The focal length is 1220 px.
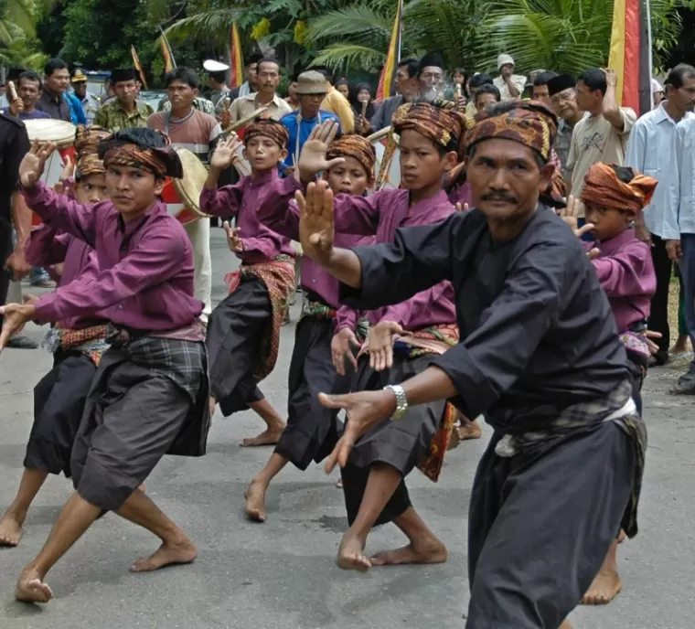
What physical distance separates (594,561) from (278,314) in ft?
11.2

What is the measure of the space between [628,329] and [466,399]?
2210mm

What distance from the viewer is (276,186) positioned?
5.48 meters

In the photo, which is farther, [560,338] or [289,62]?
[289,62]

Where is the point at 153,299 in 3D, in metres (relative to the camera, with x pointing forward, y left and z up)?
(4.82, 0.77, 0.06)

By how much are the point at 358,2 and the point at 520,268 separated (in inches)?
853

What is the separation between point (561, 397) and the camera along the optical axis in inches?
130

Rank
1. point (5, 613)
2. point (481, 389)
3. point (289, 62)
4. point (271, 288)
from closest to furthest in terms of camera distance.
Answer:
point (481, 389) → point (5, 613) → point (271, 288) → point (289, 62)

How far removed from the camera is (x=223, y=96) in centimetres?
1617

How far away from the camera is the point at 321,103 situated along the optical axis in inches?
437

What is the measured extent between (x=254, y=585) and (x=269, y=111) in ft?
24.4

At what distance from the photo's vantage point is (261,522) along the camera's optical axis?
5.57 m

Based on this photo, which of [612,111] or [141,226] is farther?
[612,111]

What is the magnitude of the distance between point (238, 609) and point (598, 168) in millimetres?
2316

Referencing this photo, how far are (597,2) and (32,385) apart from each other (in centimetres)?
1013

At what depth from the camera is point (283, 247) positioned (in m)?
6.59

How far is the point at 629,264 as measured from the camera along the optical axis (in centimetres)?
487

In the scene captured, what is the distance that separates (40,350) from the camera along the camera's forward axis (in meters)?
9.52

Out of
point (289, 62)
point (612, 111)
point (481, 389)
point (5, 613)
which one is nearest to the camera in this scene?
point (481, 389)

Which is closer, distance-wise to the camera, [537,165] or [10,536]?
[537,165]

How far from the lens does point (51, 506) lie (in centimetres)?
573

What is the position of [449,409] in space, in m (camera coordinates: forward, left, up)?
(5.07, -0.42, -0.39)

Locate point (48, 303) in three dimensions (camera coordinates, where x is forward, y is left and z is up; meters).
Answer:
(4.42, 1.08, 0.04)
